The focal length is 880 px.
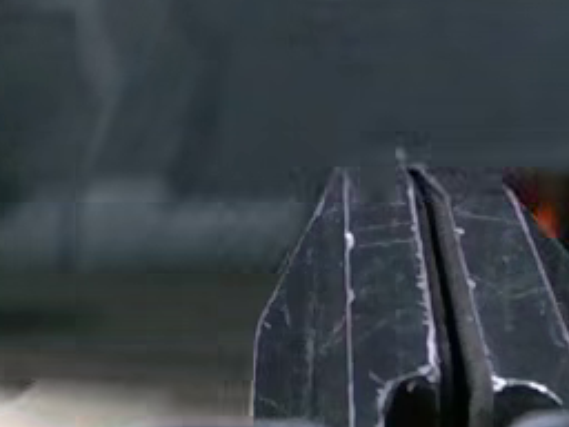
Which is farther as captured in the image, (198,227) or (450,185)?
(198,227)

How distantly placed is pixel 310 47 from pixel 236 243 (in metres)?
0.040

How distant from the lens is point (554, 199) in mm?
119

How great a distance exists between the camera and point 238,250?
124mm

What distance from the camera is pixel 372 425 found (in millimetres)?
61

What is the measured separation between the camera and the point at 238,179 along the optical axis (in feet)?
0.422

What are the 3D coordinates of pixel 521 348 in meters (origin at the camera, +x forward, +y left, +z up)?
(0.065, -0.018, -0.010)

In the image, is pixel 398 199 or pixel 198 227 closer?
pixel 398 199

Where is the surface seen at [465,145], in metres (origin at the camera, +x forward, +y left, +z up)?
(0.123, -0.026, 0.010)

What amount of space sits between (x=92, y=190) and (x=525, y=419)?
0.086 meters

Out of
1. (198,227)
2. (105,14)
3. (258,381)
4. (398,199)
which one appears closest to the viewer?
(258,381)

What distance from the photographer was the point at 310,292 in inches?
2.86

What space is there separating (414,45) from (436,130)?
0.073ft

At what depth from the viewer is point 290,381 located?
0.065m

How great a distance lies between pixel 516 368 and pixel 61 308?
3.55 inches

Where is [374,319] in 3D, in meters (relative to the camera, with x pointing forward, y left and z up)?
(0.068, -0.007, -0.008)

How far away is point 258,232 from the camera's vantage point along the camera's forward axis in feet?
0.404

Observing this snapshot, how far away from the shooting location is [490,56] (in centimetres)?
13.7

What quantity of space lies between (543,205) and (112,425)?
4.05 inches

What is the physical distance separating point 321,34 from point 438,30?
2.0cm

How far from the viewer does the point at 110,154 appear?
5.37 inches

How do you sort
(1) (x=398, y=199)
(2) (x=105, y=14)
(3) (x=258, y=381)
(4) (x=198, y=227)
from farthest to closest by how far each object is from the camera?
(2) (x=105, y=14), (4) (x=198, y=227), (1) (x=398, y=199), (3) (x=258, y=381)
